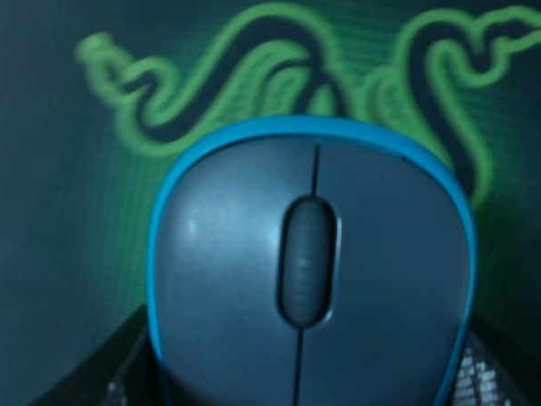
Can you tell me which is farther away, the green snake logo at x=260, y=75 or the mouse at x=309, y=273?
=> That would be the green snake logo.
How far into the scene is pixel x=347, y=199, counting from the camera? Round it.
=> Pixel x=347, y=199 sits about 9 cm away.
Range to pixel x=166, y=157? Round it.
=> It's about 19 cm away.
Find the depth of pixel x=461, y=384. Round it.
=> Approximately 11 cm.
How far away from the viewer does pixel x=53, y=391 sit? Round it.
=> Its depth is about 8 cm.
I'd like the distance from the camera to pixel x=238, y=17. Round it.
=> It's about 19 cm away.
